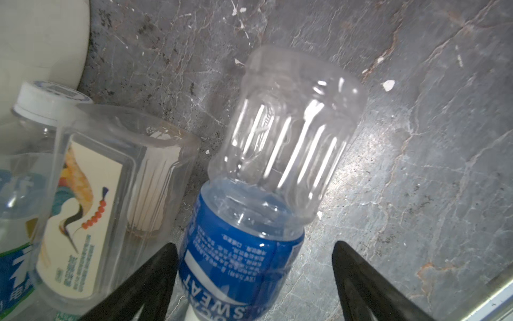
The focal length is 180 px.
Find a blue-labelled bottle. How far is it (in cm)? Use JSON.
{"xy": [241, 250], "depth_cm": 7.7}
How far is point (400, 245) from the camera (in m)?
0.136
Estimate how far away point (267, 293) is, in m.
0.085
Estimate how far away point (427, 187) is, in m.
0.129
